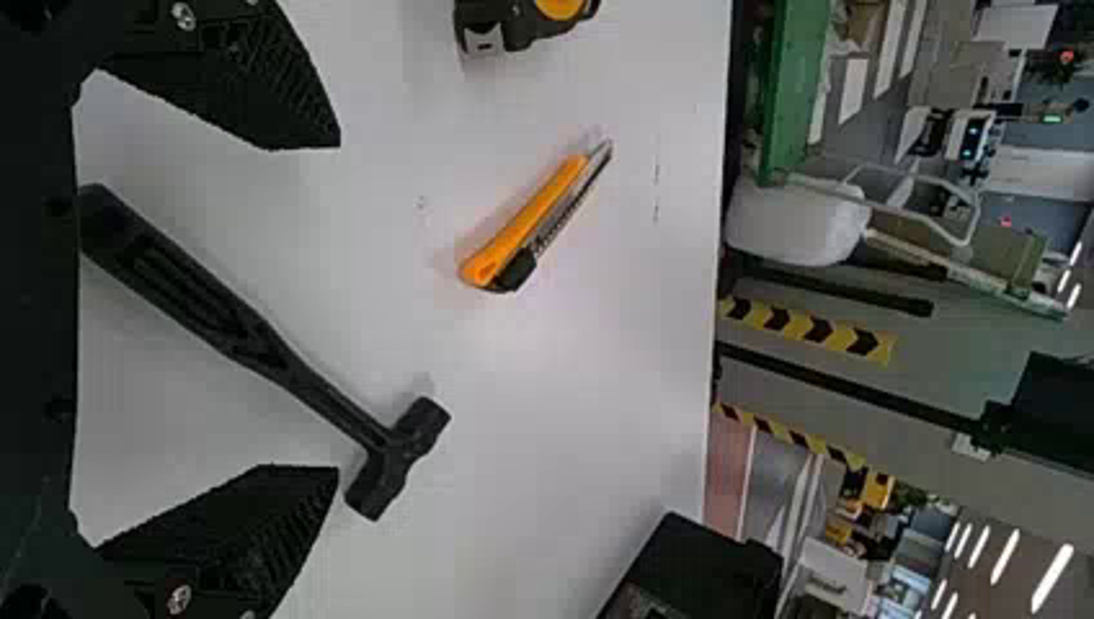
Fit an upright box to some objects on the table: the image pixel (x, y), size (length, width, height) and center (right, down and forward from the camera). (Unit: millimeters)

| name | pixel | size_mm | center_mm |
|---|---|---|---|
| black hammer | [117, 238] | [195, 66, 25] | [-113, 19, 252] |

